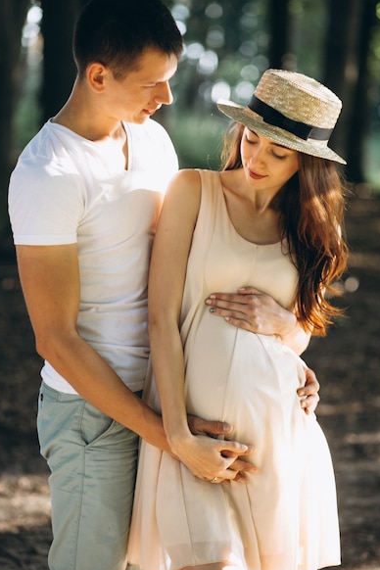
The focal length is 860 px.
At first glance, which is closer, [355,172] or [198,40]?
[355,172]

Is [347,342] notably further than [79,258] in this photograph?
Yes

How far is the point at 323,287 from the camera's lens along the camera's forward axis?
3.16m

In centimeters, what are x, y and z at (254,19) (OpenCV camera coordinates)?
(279, -1156, 3746)

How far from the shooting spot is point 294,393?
9.82 ft

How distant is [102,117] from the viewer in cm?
292

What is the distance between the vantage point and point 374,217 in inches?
660

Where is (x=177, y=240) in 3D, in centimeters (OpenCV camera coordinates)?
(-4, -15, 287)

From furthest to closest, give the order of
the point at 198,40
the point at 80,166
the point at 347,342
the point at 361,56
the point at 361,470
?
1. the point at 198,40
2. the point at 361,56
3. the point at 347,342
4. the point at 361,470
5. the point at 80,166

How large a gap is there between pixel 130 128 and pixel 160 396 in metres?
0.98

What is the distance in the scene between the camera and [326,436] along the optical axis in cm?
686

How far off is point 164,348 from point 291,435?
545 millimetres

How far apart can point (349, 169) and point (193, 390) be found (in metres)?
18.1

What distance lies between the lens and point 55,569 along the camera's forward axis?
2.96m

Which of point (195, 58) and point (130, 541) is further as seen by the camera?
point (195, 58)

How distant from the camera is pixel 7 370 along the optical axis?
7842 millimetres

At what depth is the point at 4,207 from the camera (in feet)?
38.4

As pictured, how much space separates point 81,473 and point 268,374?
0.71 m

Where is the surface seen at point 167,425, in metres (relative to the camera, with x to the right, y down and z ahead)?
(-0.07, 0.46, 2.81)

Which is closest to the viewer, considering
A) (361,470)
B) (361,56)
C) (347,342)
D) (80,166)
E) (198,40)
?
(80,166)

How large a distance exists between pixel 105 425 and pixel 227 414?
415 mm

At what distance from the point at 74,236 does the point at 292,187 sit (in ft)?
2.90

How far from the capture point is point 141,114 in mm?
2899
